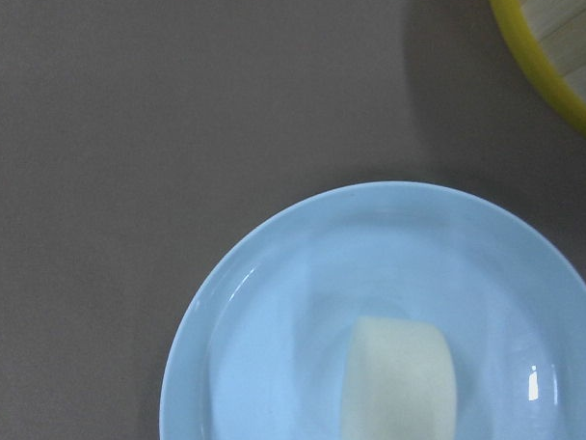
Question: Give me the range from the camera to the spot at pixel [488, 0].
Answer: It's 0.207 meters away.

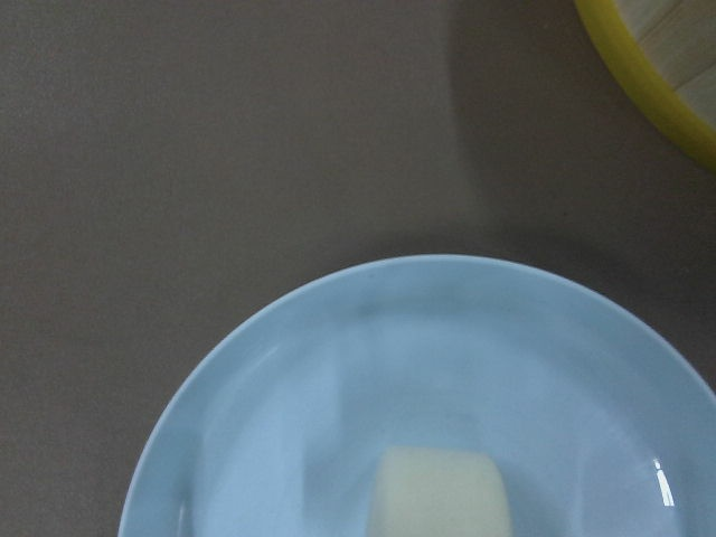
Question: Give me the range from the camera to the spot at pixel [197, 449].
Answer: It's 0.160 meters away.

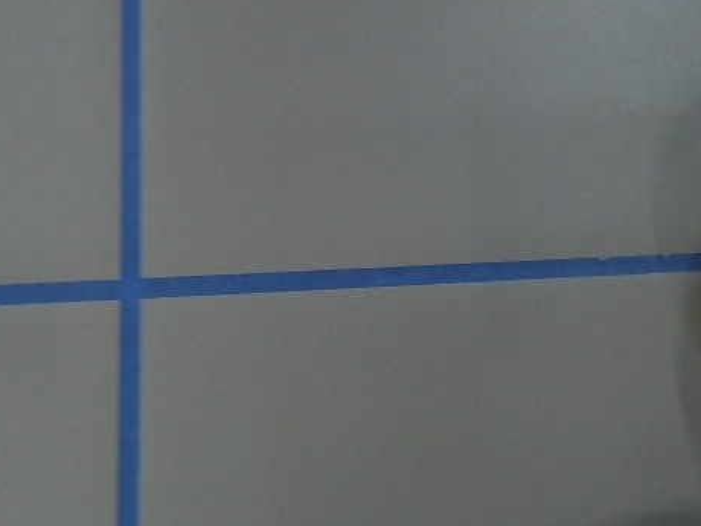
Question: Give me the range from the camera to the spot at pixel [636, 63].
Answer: It's 0.389 meters away.

